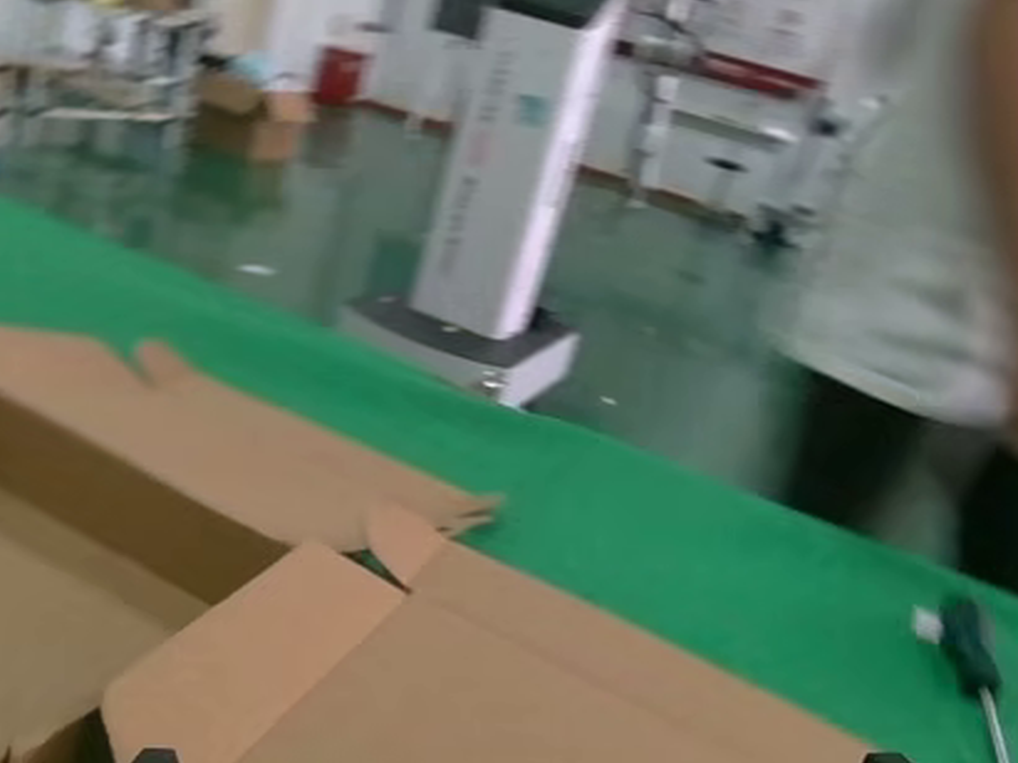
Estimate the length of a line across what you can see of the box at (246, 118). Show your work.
Real size ~ 61.7 cm
Endpoints: (199, 107), (303, 133)
Size in pixels = sqrt((303 - 199)**2 + (133 - 107)**2) = 107 px
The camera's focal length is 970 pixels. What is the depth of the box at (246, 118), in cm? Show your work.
Distance = focal length * real size / size in pixels = 970 * 61.7 / 107 = 559.3 cm
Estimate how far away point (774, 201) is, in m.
6.410
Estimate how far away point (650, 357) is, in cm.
384.0
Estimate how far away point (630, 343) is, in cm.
398.7
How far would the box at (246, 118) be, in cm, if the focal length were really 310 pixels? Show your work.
Distance = focal length * real size / size in pixels = 310 * 61.7 / 107 = 178.8 cm
